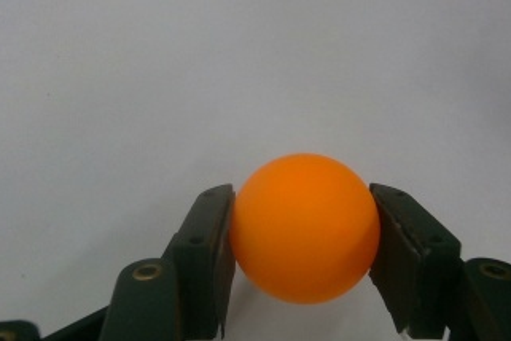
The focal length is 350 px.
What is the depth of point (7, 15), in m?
0.182
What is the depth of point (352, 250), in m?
0.072
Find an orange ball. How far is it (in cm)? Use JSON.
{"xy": [306, 219], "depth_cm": 6.8}
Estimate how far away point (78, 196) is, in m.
0.140
